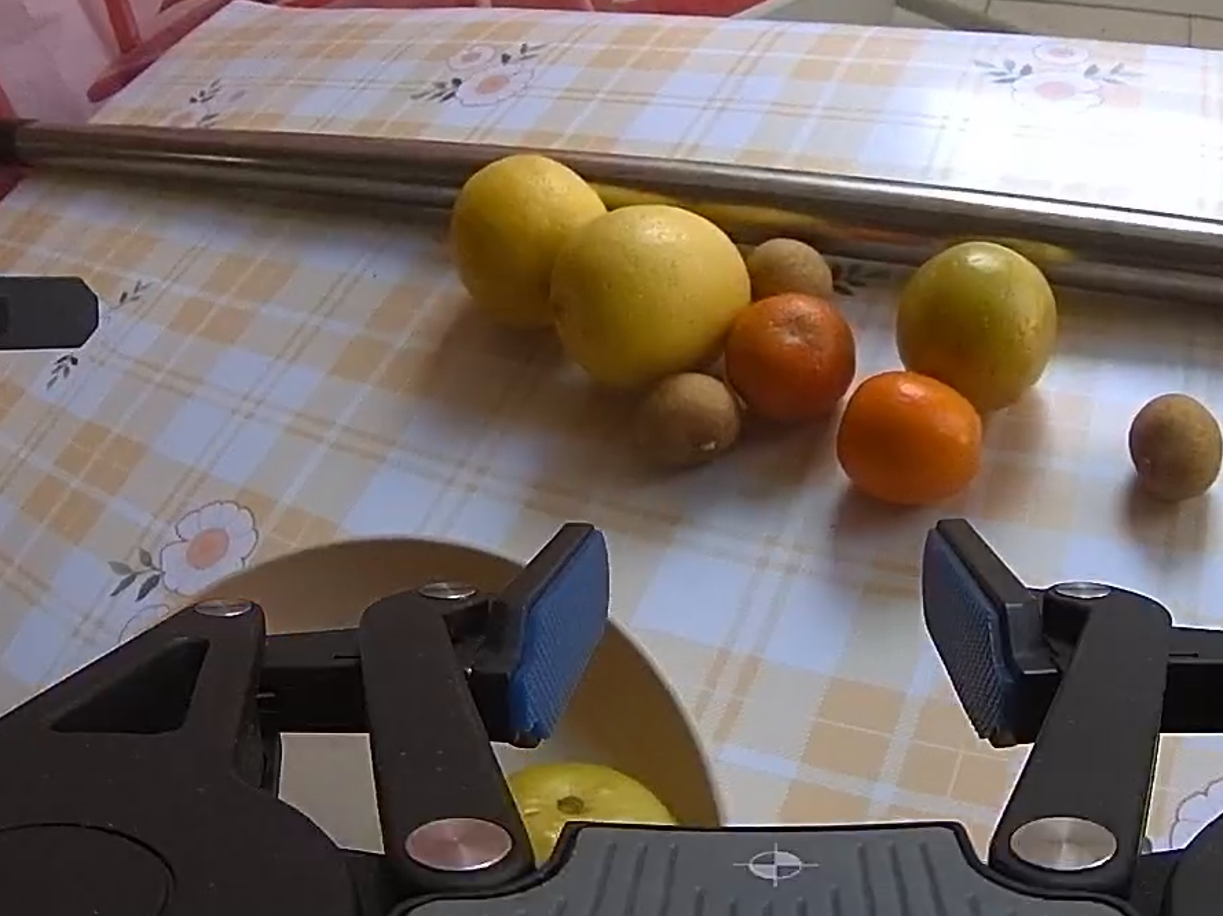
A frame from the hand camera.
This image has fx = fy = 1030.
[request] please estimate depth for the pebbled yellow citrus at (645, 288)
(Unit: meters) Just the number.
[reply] 0.290
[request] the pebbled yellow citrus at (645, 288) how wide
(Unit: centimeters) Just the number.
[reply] 5.8
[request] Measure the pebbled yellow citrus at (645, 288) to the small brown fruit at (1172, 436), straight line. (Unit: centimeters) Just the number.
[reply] 15.0
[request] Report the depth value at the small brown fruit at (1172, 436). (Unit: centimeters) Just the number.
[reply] 25.2
